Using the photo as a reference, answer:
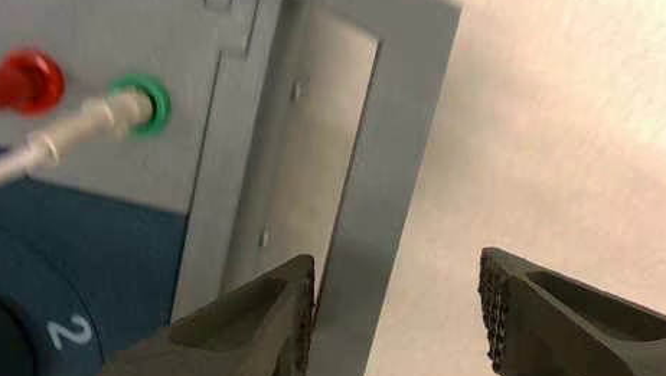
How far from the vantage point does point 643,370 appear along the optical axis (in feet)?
0.255

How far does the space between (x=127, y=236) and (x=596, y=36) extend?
0.168 meters

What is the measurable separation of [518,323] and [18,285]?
0.113 metres

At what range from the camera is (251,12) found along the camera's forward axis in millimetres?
130

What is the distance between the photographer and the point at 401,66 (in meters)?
0.132

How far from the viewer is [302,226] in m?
0.232

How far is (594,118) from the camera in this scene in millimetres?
216

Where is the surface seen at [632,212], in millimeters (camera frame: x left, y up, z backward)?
(-112, -9, -223)

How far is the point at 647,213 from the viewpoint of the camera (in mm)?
223

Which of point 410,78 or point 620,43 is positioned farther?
point 620,43

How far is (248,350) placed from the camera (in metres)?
0.088

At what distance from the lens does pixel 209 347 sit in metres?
0.090

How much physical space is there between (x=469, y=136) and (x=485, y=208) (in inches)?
1.10

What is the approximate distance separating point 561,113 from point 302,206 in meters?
0.101

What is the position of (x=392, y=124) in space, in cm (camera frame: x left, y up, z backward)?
(-1.3, 1.4, -13.5)

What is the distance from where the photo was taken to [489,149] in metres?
0.221

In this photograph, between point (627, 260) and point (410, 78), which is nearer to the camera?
point (410, 78)

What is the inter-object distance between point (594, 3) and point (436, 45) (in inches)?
4.27

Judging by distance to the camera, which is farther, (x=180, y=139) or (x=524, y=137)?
(x=524, y=137)

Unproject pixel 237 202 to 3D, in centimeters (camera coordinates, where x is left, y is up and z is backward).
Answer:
(2.1, -0.3, -14.0)

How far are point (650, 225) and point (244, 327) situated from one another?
0.604 feet
